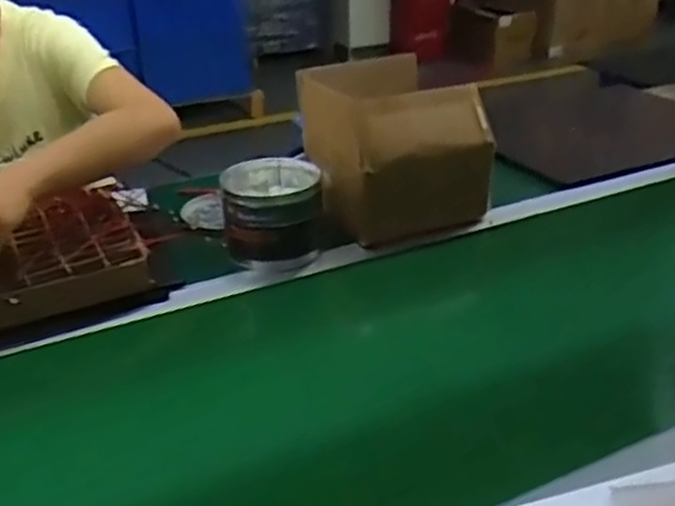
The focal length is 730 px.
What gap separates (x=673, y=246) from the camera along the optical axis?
1439 millimetres

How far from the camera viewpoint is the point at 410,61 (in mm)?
1059

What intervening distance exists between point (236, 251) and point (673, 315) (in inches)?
41.08

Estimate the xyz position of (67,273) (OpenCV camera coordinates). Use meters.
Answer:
(-0.298, 0.023, 0.811)

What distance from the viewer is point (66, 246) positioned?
0.84 meters

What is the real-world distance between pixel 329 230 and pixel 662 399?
1.02m

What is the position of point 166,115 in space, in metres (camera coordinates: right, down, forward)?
(-0.220, -0.176, 0.938)

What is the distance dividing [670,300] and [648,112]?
399mm

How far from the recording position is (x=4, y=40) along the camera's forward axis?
104.7 centimetres

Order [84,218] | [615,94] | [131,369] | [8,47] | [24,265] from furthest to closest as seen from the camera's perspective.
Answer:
[615,94] > [131,369] > [8,47] > [84,218] > [24,265]

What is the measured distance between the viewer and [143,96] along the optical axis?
1009 mm

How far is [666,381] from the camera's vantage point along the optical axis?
159.9 centimetres

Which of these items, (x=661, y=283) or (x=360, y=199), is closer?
(x=360, y=199)

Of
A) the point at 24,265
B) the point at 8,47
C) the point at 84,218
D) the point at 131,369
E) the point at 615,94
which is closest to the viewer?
the point at 24,265

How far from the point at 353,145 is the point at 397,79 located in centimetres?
21.8

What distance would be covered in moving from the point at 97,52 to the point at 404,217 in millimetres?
494

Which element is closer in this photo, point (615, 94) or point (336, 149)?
point (336, 149)

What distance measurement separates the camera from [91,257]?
829 millimetres

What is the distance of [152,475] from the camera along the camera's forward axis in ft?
4.59

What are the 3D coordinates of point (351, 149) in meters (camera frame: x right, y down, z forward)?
(0.018, -0.126, 0.890)

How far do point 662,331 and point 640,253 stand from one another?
0.19 m

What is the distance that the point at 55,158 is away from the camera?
817 millimetres

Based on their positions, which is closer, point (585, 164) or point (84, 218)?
point (84, 218)
